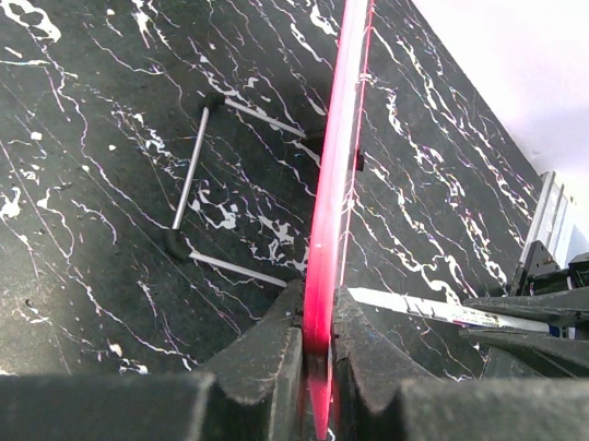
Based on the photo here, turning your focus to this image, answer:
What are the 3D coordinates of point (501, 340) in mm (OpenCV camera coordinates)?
(115, 67, 254)

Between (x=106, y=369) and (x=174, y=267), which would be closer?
(x=106, y=369)

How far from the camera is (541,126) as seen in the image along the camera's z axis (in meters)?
0.76

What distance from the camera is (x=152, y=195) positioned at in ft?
1.18

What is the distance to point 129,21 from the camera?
1.325ft

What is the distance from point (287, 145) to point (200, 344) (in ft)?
0.69

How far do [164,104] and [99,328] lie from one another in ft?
0.61

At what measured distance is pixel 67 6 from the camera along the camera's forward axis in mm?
376

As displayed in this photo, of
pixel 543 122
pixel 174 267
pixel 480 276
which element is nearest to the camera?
pixel 174 267

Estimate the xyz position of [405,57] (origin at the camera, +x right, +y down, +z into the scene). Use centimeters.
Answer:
(15.5, -22.6, 65.1)

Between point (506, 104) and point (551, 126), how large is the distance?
0.08 metres

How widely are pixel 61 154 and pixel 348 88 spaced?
27.6 centimetres

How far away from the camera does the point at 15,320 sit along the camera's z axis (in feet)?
0.93

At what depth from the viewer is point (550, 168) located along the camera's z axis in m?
0.79

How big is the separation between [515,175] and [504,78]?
0.521 ft

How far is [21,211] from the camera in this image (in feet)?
1.00

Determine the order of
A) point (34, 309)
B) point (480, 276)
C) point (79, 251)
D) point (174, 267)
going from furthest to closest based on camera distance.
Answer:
point (480, 276) → point (174, 267) → point (79, 251) → point (34, 309)

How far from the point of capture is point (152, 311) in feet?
1.08

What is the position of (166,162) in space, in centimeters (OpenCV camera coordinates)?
(-9.9, -4.5, 37.7)

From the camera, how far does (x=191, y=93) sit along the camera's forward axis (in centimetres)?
41.4

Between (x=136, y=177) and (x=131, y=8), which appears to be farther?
(x=131, y=8)

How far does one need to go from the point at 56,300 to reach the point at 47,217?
5.5 centimetres

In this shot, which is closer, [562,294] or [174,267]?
[562,294]
